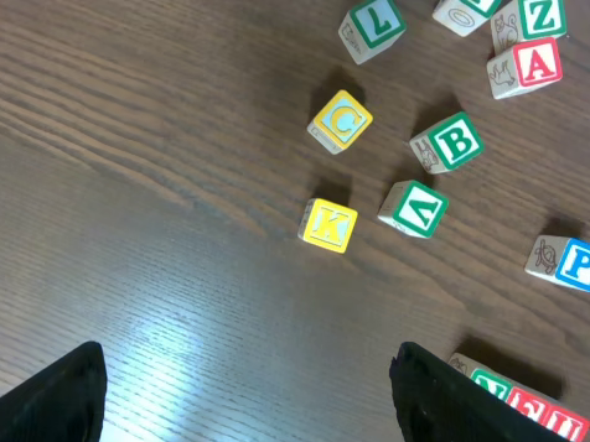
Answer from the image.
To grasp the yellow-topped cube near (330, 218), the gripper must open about 33 millimetres.
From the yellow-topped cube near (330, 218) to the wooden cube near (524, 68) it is 164 millimetres.
